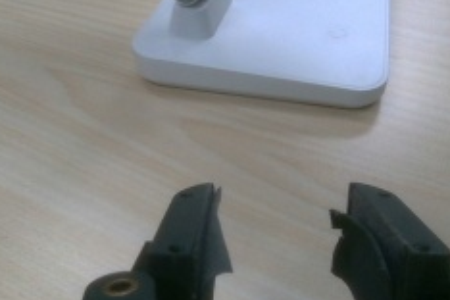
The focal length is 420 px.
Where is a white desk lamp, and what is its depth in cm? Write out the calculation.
Location: (270, 25)
Edges: (139, 32), (389, 32)
Size in the image = 389 - 139 = 250 px
Real size ~ 12.5 cm
Distance from the camera = focal length * real size / size in the image = 420 * 12.5 / 250 = 21.0 cm
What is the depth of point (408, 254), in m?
0.070
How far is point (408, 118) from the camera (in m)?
0.188
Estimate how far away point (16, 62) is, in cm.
22.6
